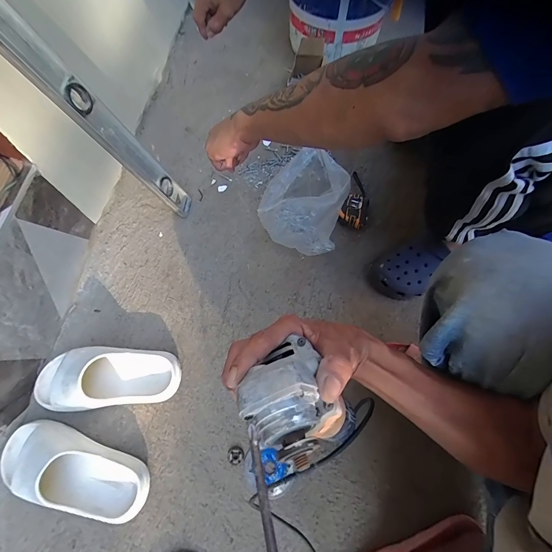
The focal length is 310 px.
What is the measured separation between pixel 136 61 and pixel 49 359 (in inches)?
28.72

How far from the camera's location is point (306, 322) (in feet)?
0.92

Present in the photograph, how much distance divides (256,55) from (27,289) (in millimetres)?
853

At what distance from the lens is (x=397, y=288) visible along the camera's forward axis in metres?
0.63

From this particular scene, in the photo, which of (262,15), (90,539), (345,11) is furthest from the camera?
(262,15)

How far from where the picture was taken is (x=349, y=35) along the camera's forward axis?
0.80 meters

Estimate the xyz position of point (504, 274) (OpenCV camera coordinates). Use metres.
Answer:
(0.184, -0.001, 0.247)

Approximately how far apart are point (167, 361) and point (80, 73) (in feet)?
1.98

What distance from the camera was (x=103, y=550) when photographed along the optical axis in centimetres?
50.6

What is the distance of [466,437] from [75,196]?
2.536ft

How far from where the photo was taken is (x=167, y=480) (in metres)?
0.54

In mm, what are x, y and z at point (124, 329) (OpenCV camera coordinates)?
(-312, 111, 634)

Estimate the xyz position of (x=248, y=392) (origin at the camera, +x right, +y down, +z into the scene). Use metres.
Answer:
(-0.018, 0.076, 0.200)

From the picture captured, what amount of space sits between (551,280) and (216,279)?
0.56 metres

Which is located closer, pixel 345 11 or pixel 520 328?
pixel 520 328

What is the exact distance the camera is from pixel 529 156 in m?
0.30

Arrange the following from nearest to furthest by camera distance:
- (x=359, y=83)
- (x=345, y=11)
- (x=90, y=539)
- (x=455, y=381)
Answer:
(x=359, y=83)
(x=455, y=381)
(x=90, y=539)
(x=345, y=11)

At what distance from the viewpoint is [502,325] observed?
0.25 m

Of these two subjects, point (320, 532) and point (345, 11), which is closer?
point (320, 532)

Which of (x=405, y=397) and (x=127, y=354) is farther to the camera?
(x=127, y=354)

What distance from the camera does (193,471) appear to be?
0.55m

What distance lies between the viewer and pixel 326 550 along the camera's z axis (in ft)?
1.67

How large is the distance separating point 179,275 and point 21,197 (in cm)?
29.9
